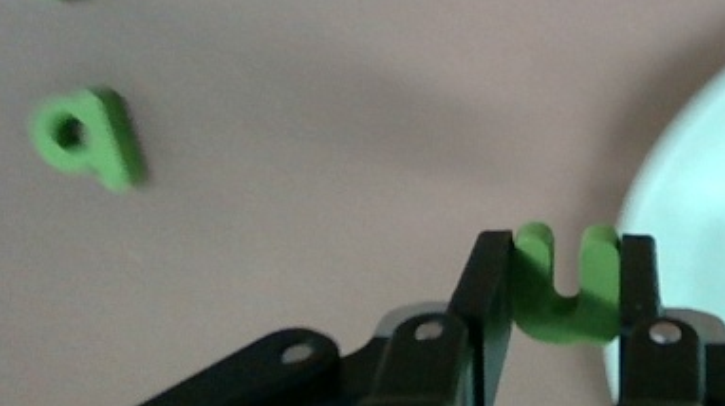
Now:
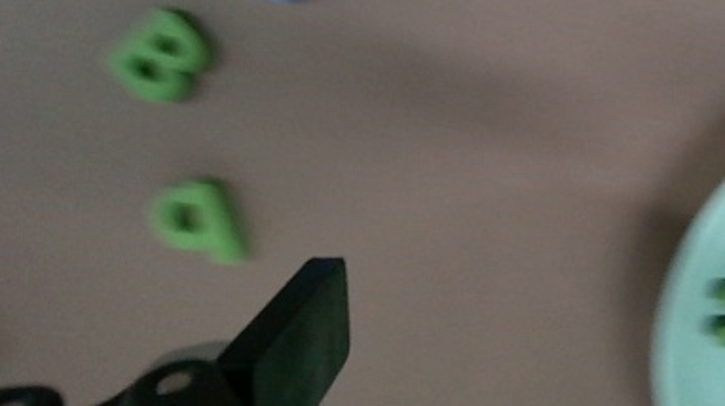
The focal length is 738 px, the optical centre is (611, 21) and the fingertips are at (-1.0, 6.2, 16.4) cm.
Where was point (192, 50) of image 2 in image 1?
out of view
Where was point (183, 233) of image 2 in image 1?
[66, 151]
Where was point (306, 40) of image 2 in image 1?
out of view
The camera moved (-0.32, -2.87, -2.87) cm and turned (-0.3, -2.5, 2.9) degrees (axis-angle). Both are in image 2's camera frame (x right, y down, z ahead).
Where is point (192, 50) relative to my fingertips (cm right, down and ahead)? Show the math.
In image 1: out of view, so can't triangulate
Depth ≈ 25.6 cm
Right of the camera ≈ -14.7 cm
Down from the camera ≈ 1.0 cm
Offset = (right, down, depth) - fingertips = (-14.7, 1.0, 25.6) - (-1.0, 6.2, 16.4) = (-13.7, -5.2, 9.2) cm
Between the fingers? no
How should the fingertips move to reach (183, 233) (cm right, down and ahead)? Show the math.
In image 1: (66, 151)
Lens distortion: small
With the camera's turn undone = (66, 151) rotated by (0.3, 2.5, -2.9) degrees = (122, 169)
Disparity in y = 169 - 233 = -64 px
Pixels from centre = 169 - 21 = 148 px
Depth = (focal length × move down - pixels from centre × move ahead) / disparity = (738 × (-2.87) - 148 × (-2.87)) / (-64) = (-2118.06 - (-424.76)) / (-64) = -1693.3 / (-64) = 26.5 cm
Right of the camera ≈ -15.5 cm
Down from the camera ≈ 7.7 cm
Offset = (right, down, depth) - fingertips = (-15.5, 7.7, 26.5) - (-1.0, 6.2, 16.4) = (-14.5, 1.5, 10.1) cm
Between the fingers? no
